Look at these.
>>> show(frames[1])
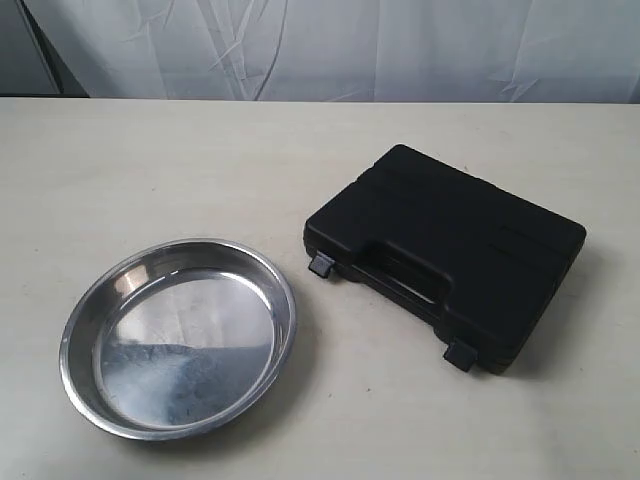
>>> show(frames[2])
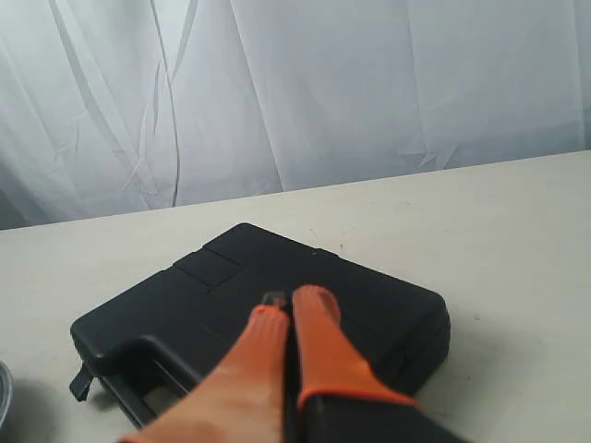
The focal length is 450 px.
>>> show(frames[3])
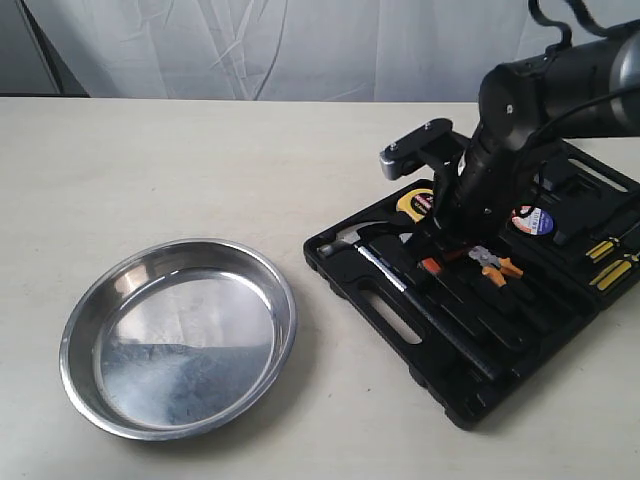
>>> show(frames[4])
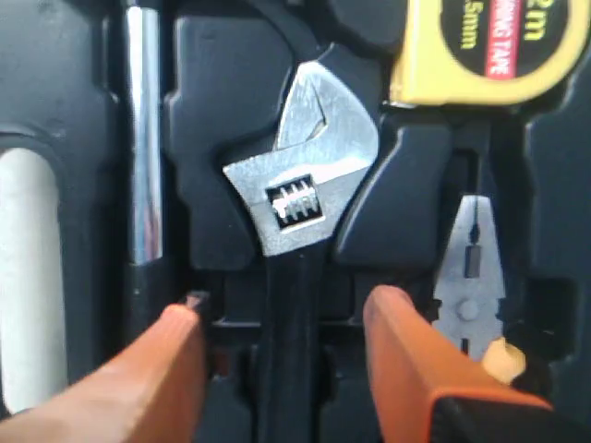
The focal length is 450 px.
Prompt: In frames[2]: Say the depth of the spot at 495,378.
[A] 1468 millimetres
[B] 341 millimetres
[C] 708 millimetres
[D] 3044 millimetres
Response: B

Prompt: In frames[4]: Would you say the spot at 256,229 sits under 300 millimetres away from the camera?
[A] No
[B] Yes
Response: B

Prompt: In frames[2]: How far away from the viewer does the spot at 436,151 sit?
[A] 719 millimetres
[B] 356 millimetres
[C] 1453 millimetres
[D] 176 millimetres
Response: A

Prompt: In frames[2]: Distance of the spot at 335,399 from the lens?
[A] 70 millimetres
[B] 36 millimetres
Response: A

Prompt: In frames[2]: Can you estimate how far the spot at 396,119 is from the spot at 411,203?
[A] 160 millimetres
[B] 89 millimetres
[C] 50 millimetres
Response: A

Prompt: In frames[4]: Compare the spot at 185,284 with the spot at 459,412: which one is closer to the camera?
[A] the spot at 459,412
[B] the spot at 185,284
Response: A

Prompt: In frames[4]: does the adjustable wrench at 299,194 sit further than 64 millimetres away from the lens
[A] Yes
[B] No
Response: A

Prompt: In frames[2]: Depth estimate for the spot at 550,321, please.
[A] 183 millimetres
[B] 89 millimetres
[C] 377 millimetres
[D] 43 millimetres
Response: C

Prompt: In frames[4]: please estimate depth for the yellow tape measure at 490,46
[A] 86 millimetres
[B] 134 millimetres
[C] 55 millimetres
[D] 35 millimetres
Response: B

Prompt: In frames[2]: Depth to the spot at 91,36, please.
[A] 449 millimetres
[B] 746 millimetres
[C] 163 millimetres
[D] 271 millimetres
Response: B

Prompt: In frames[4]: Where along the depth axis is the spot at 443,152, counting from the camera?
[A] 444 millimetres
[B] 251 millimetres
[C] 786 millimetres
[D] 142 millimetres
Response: D

